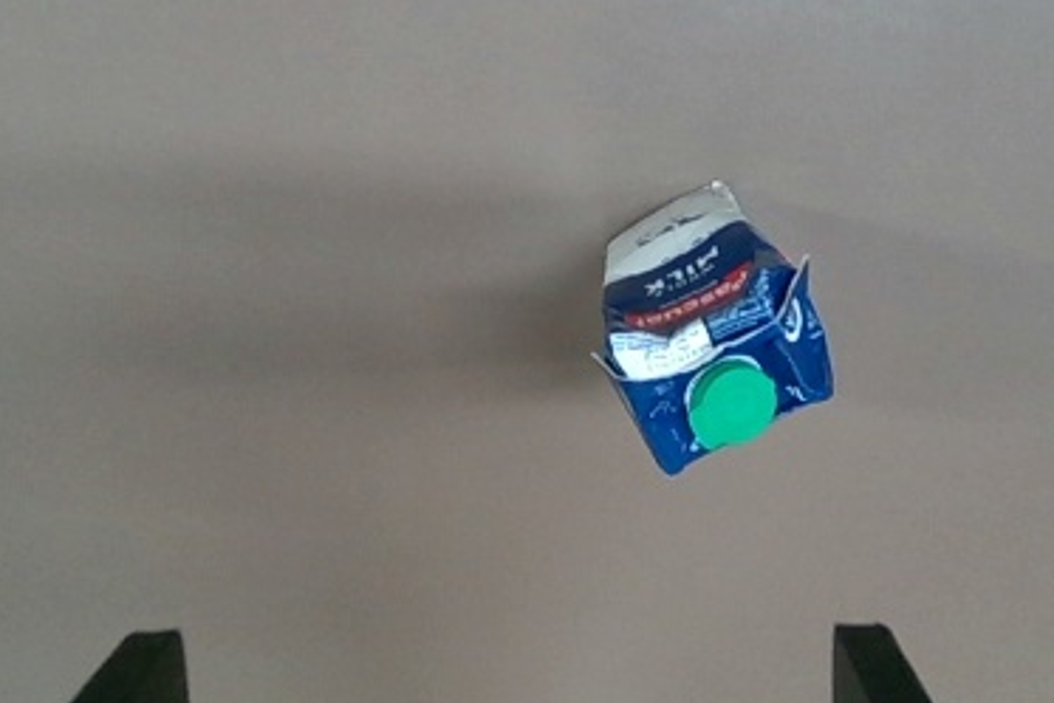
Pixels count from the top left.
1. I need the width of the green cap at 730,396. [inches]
1.3 in
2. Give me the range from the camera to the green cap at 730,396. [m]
0.399 m
